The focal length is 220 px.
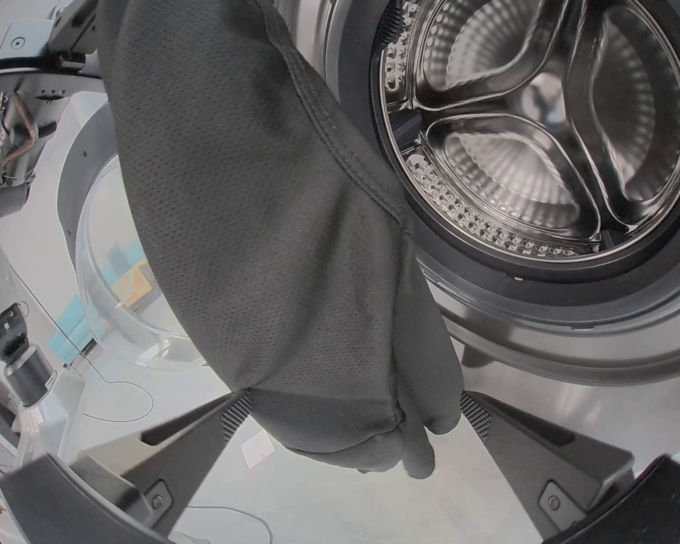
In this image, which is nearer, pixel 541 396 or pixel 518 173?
pixel 541 396

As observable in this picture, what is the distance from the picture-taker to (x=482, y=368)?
0.814 ft

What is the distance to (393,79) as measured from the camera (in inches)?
13.17

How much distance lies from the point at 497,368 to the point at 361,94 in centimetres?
35.2

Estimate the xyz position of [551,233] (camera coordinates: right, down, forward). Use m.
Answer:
(0.399, -0.077, 0.318)

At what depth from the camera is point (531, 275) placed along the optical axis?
19.1 centimetres

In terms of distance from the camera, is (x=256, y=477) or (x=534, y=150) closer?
(x=534, y=150)

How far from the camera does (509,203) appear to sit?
1.198ft

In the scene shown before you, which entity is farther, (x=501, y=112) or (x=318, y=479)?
(x=318, y=479)

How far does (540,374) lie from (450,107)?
0.46m

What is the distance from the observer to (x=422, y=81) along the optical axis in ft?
1.15

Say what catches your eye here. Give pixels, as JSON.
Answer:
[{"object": "drum", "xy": [538, 105]}]

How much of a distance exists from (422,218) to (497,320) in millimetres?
148

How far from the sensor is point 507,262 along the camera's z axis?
215mm

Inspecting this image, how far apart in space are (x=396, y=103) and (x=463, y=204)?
0.813 ft

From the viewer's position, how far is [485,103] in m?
0.28

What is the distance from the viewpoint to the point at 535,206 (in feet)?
1.06

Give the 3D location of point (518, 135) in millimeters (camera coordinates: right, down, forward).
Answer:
(298, -236, 276)
